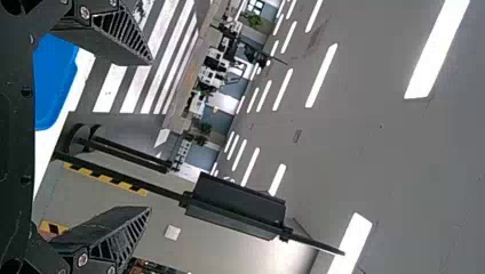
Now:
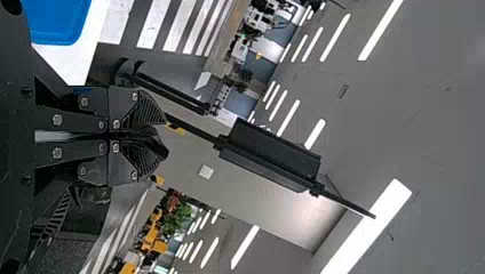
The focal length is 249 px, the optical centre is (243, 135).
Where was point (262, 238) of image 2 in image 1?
out of view
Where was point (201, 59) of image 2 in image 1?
[160, 117]
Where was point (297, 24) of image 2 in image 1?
[248, 79]
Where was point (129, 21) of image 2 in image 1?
[86, 88]
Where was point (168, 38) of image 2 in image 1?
[125, 100]
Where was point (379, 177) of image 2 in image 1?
[341, 213]
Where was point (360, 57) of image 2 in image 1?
[307, 105]
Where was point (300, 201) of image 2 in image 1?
[271, 249]
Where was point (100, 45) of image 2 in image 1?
hidden
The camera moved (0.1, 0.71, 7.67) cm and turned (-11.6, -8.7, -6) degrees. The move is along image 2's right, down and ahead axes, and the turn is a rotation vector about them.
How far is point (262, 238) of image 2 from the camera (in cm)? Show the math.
Match in image 1: out of view, so can't triangulate
Depth by eye ≈ 436.8 cm
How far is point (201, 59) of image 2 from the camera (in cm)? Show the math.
Match in image 1: (160, 117)
Lens distortion: small
With the camera's turn undone = (160, 117) rotated by (11.6, 8.7, 6) degrees = (203, 60)
Parallax in x = 203 - 201 = 2 px, too small to triangulate
Depth by eye ≈ 539.4 cm
